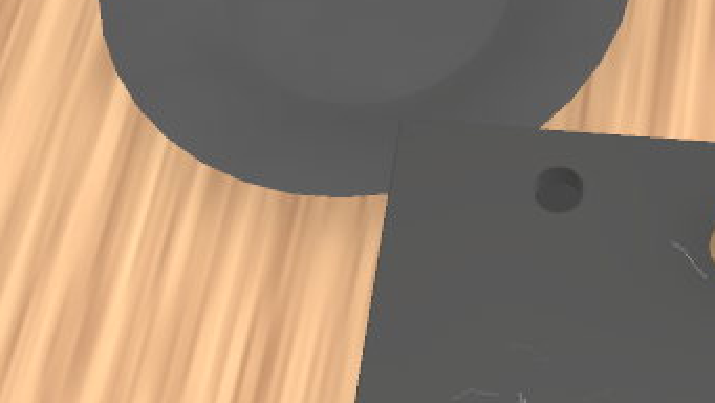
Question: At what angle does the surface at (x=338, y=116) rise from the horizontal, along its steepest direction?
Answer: 27°

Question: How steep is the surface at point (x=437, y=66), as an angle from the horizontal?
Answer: 0°

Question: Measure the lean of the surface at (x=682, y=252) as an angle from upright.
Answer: 90°

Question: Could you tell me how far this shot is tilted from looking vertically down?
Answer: 25°

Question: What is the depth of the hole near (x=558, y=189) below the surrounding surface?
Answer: 8 millimeters

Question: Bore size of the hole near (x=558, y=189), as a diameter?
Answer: 10 millimeters

